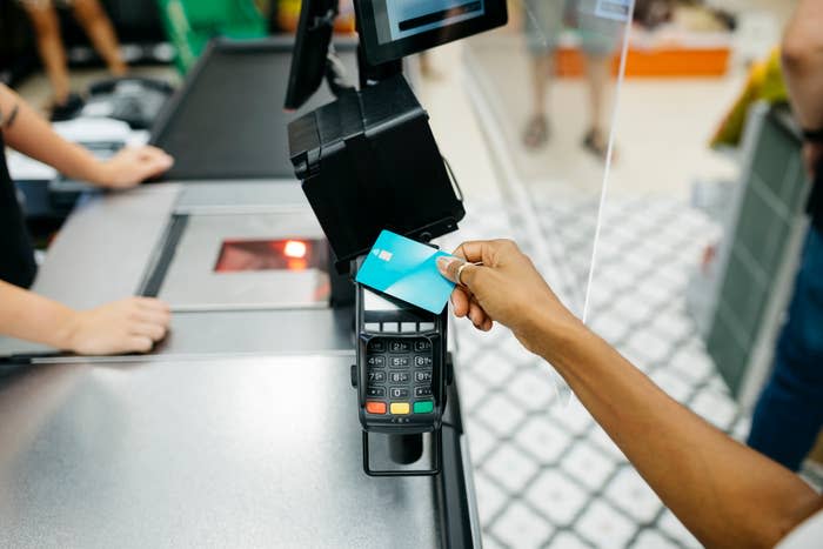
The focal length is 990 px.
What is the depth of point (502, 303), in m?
0.907
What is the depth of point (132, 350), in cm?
109.8
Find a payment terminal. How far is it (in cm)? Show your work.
Pixel: (399, 376)
Edge pixels: (389, 296), (408, 473)
Size in pixels = √((408 - 389)² + (473 - 296)²) = 178 px
Actual size ≈ 16.0 cm
Distance = focal length × actual size / size in pixels = 990 × 16.0 / 178 = 89.0 cm
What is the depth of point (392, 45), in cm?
95.2
